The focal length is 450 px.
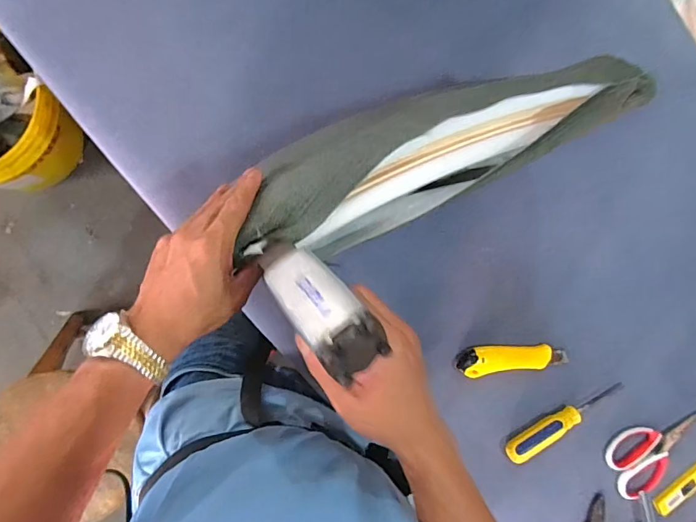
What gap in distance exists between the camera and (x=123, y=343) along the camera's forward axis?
314 millimetres

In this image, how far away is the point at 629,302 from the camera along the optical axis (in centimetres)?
66.8

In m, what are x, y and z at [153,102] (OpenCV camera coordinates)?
(-0.221, -0.179, 0.507)

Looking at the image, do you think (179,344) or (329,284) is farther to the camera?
(179,344)

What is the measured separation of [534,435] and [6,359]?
1217 millimetres

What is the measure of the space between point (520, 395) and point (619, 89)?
411 millimetres

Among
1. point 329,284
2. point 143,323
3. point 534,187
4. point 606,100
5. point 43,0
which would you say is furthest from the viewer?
point 534,187

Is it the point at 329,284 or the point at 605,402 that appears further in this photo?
the point at 605,402

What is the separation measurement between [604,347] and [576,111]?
0.413 m

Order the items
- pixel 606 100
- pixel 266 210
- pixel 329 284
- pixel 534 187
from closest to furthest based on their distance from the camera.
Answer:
pixel 329 284
pixel 266 210
pixel 606 100
pixel 534 187

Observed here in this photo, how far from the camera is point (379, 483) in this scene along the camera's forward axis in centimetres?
38.0

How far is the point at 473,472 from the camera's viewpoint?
61.4 cm

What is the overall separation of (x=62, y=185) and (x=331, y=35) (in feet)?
2.912

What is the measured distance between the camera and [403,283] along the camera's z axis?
0.601m

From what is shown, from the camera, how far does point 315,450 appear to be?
400 millimetres

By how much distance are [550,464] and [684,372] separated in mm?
261

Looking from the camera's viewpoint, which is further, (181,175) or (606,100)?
(181,175)

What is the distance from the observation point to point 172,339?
13.02 inches

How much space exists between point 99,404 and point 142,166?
0.975ft

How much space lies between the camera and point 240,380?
508mm

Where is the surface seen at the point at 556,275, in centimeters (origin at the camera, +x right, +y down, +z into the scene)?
(28.7, 2.0, 63.7)

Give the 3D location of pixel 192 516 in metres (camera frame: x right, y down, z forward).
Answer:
(-0.106, 0.173, 0.304)

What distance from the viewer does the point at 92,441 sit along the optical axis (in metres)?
0.292
